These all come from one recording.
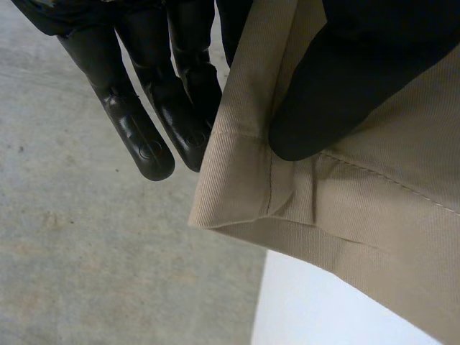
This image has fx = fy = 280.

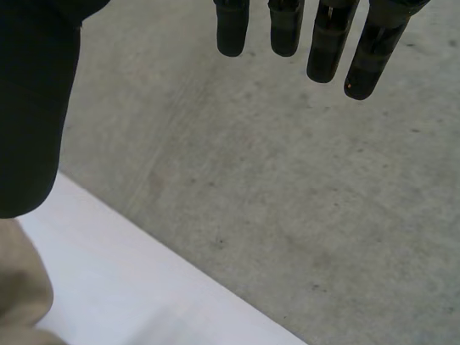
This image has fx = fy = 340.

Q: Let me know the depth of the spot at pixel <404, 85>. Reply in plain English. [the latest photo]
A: In camera coordinates, the spot at pixel <404, 85> has a depth of 57.8 centimeters.
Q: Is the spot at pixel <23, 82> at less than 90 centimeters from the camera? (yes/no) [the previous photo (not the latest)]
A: yes
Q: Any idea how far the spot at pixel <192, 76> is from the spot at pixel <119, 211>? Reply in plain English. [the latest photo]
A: The direct distance between the spot at pixel <192, 76> and the spot at pixel <119, 211> works out to 32.6 centimeters.
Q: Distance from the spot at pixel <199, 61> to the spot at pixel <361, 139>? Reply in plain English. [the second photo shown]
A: The actual distance between the spot at pixel <361, 139> and the spot at pixel <199, 61> is close to 33.8 centimeters.
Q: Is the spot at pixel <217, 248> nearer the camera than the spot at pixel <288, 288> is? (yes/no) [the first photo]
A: no
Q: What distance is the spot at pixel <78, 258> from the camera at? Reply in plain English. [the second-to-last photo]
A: In camera coordinates, the spot at pixel <78, 258> has a depth of 50.8 centimeters.
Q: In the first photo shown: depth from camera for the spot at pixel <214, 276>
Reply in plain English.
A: The depth of the spot at pixel <214, 276> is 54.6 centimeters.
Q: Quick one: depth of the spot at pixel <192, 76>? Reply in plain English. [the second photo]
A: Relative to the camera, the spot at pixel <192, 76> sits at a depth of 66.1 centimeters.
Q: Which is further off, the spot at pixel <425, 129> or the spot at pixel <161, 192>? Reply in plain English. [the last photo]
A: Comparing the spot at pixel <161, 192> and the spot at pixel <425, 129>, the more distant object is the spot at pixel <161, 192>.
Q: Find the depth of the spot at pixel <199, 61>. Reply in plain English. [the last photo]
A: In camera coordinates, the spot at pixel <199, 61> has a depth of 65.5 centimeters.
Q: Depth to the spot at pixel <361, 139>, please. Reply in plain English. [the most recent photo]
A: The distance between the camera and the spot at pixel <361, 139> comes out to 60.1 centimeters.
